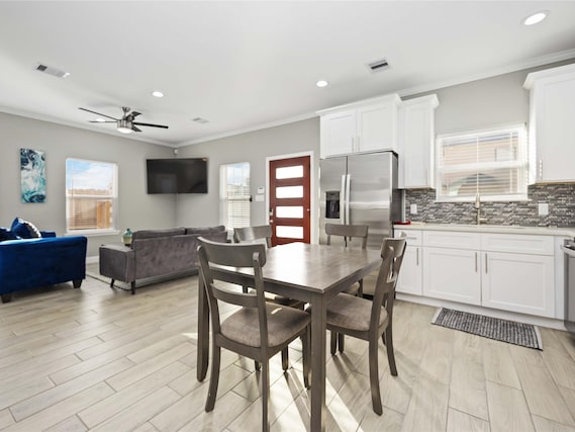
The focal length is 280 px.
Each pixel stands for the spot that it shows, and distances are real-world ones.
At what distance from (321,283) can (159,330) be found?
6.52ft

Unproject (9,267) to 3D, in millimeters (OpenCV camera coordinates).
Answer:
(-3241, 600, 3204)

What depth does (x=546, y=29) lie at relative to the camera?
2.57 metres

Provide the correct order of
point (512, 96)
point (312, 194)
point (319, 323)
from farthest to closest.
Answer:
1. point (312, 194)
2. point (512, 96)
3. point (319, 323)

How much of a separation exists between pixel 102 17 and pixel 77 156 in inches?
152

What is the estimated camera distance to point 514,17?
240cm

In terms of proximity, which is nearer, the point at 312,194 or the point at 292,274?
the point at 292,274

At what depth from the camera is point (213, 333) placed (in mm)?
1588

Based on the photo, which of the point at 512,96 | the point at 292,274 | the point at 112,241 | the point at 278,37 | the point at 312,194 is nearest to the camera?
the point at 292,274

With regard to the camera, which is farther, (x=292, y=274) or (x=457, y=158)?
(x=457, y=158)

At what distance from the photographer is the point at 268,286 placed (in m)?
1.50

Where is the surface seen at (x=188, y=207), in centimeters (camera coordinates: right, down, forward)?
(-243, -20, 681)

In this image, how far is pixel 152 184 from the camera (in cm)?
639

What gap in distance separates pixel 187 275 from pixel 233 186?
2231 mm

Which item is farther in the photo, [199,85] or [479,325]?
[199,85]

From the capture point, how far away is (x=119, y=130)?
4.40 meters

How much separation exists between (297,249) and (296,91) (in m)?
2.47

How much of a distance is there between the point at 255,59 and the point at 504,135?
2984 mm

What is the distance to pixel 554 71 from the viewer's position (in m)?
2.76

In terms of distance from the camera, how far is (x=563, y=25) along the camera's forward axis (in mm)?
2519

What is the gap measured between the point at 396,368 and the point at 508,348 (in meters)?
1.09

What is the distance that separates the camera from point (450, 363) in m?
2.11

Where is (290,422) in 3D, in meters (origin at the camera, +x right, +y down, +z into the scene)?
(0.01, 1.12, 1.53)
